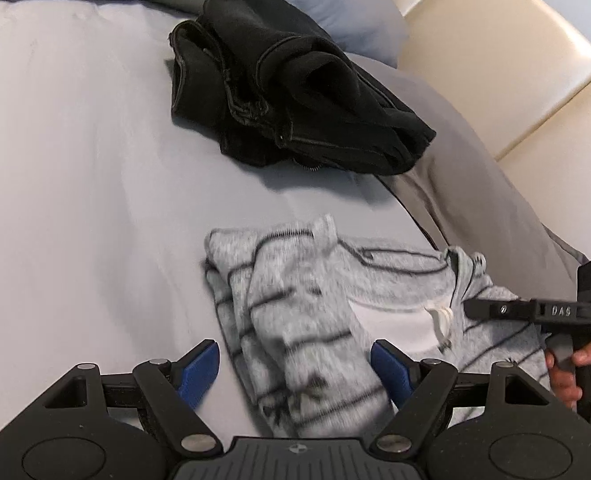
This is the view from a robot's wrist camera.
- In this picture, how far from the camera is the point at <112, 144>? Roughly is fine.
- Roughly 0.17 meters from the viewpoint.
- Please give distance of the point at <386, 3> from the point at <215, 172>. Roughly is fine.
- It's about 0.63 meters.
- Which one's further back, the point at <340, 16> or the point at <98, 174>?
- The point at <340, 16> is farther.
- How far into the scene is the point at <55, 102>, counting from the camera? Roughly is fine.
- Roughly 0.16 meters.
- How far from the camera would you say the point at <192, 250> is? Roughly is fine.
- 0.17 meters or so.
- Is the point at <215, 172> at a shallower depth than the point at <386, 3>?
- Yes.
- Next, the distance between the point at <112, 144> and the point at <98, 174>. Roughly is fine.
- Estimated: 0.03 meters.
